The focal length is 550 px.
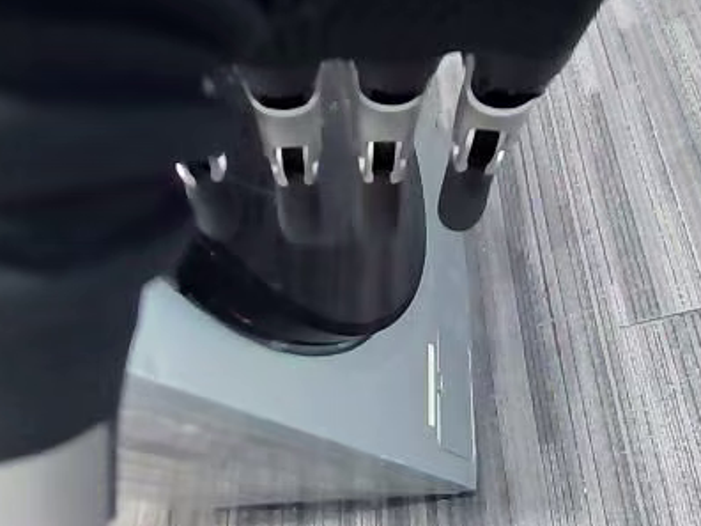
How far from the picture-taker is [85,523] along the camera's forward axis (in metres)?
0.081

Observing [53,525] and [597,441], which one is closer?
[53,525]

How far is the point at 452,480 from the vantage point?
522mm

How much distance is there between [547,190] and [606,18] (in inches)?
10.63

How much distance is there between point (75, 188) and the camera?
5.9 cm

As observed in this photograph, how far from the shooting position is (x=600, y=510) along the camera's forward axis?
506 mm

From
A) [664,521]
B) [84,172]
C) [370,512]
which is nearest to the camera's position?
[84,172]

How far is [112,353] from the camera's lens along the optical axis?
73 millimetres

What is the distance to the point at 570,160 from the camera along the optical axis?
0.721 metres

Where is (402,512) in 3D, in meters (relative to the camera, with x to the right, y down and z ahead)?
(0.062, 0.294, 0.615)

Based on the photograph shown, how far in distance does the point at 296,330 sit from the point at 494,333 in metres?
0.356

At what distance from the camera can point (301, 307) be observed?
37.4cm

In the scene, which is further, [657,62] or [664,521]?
[657,62]

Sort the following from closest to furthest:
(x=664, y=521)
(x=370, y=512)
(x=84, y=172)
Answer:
1. (x=84, y=172)
2. (x=664, y=521)
3. (x=370, y=512)

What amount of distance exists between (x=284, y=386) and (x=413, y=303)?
0.730ft

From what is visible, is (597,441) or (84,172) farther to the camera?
(597,441)

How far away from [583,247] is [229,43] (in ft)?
2.121

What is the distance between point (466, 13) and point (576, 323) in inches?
23.09

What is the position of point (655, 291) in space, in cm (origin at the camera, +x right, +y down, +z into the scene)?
(32.1, 3.0, 57.4)

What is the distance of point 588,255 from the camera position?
0.637 m

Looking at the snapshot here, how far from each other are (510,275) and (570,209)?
105mm

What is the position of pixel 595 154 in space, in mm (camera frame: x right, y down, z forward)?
(303, -130, 701)

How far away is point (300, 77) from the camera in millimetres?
128
